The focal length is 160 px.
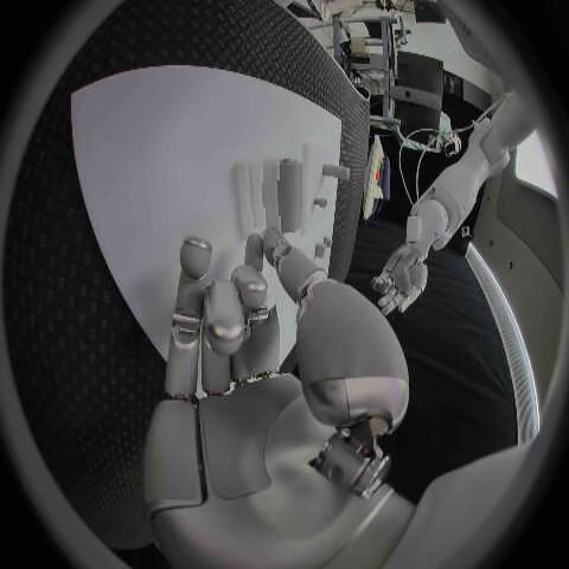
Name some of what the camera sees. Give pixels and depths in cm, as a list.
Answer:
- board [154,155]: 6.8 cm
- block [289,189]: 14.3 cm

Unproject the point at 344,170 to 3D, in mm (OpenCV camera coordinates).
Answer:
(97, -138, 206)

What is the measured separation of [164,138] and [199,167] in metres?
0.031

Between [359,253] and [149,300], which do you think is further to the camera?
[359,253]

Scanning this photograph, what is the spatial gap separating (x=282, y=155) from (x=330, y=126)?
14.5 centimetres

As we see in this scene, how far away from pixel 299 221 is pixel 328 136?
169mm

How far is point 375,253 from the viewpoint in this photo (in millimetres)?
1590

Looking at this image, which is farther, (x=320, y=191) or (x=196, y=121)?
(x=320, y=191)

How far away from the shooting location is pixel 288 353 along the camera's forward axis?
0.372 metres

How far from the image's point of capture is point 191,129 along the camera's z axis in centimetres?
7.9

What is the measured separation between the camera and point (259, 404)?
0.067 meters

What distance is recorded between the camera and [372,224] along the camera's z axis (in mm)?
2036

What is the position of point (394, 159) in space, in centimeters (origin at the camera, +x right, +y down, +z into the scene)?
(147.7, -129.0, 150.2)

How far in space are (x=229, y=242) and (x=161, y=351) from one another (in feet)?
0.325

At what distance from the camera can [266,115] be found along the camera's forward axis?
0.120 meters

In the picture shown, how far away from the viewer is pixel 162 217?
0.281 ft

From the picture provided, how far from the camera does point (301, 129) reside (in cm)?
16.4

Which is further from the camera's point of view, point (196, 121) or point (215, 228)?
point (215, 228)
